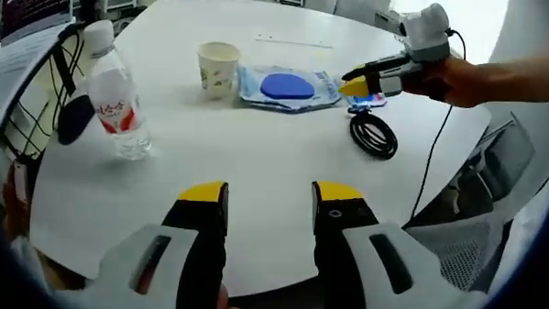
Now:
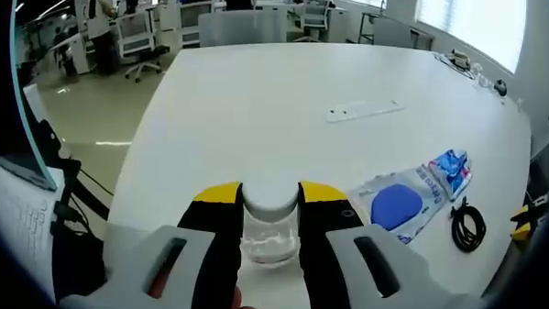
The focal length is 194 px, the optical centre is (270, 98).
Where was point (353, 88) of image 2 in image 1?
[287, 29]
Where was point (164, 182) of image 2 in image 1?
[128, 58]
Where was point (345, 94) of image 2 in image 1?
[277, 30]
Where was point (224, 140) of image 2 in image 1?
[175, 40]
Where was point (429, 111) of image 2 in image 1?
[356, 56]
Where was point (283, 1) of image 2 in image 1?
out of view
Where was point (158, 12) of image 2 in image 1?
out of view
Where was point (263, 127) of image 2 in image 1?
[204, 36]
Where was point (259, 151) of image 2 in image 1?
[196, 46]
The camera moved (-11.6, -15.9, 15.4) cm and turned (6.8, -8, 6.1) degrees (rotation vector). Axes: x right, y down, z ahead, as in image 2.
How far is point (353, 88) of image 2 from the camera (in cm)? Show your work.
In image 1: (287, 29)
Lens distortion: too large to triangulate
Depth by eye ≈ 56.3 cm
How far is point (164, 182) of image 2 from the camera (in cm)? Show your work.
In image 1: (128, 58)
Lens distortion: too large to triangulate
Depth by eye ≈ 27.0 cm
